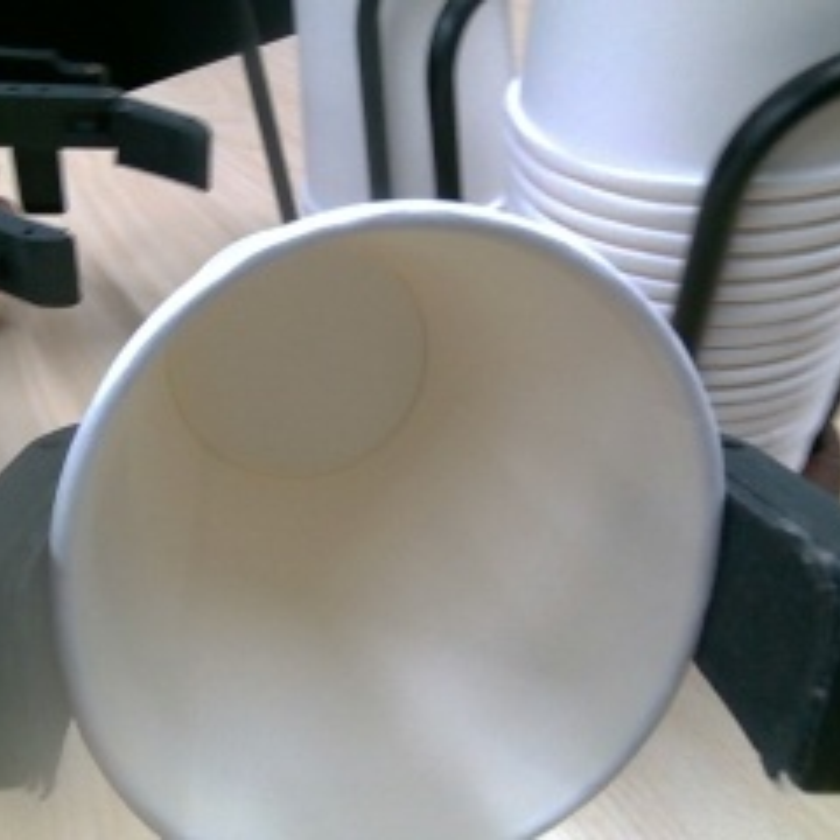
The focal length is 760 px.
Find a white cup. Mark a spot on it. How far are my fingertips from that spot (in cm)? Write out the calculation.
Where the fingertips would meet: pixel (373, 477), depth: about 11.2 cm
White cup: pixel (383, 519), depth: about 13.9 cm
Forward = object depth - fingertip depth = 13.9 - 11.2 = 2.7 cm
Right of the fingertips: about 0.4 cm
Down from the fingertips: about 1.0 cm
Total distance = sqrt(forward^2 + right^2 + down^2) = sqrt(2.7^2 + 0.4^2 + 1.0^2) = 2.9 cm
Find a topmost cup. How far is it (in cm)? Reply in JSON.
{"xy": [645, 71], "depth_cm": 11.7}
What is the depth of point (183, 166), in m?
0.27
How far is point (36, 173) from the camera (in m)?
0.28
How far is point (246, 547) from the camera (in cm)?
12.6
